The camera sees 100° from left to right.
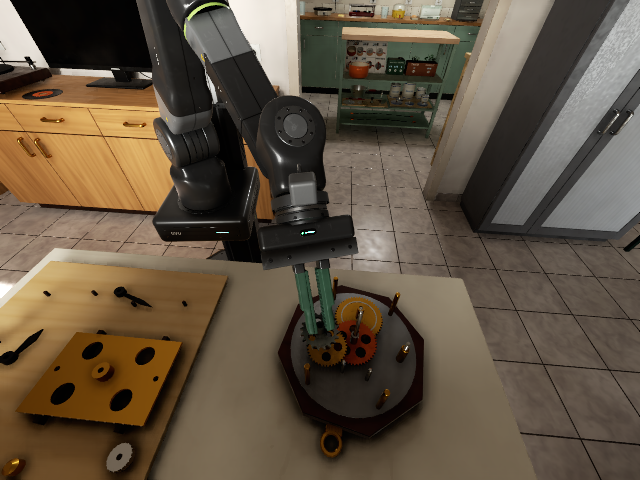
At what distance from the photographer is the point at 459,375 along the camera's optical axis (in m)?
0.425

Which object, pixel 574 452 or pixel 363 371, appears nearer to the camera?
pixel 363 371

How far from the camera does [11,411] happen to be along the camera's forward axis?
368 mm

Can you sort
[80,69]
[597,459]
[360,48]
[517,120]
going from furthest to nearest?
1. [360,48]
2. [80,69]
3. [517,120]
4. [597,459]

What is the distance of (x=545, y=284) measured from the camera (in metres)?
1.578

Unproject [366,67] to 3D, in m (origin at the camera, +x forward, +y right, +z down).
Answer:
(2.602, 0.452, -1.678)

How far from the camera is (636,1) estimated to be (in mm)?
995

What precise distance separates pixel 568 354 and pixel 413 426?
1.427 meters

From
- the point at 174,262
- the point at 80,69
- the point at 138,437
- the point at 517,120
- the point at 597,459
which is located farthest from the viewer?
the point at 80,69

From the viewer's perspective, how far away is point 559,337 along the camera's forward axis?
1.344 metres

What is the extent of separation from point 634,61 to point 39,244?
10.704 feet

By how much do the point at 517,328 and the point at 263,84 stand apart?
1630 mm

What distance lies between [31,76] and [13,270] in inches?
43.91

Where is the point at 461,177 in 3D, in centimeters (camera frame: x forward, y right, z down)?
(199.6, 105.6, -46.6)

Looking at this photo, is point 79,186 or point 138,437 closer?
point 138,437

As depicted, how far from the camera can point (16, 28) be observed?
155.4cm

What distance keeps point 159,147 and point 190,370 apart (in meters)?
1.472

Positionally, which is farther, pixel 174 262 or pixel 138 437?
pixel 174 262

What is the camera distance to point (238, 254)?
4.013 feet

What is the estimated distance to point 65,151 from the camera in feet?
5.120

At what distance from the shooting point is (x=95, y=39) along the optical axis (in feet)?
4.688

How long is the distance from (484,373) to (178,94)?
0.731 m

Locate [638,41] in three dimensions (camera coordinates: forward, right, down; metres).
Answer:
(1.074, 1.279, -0.797)
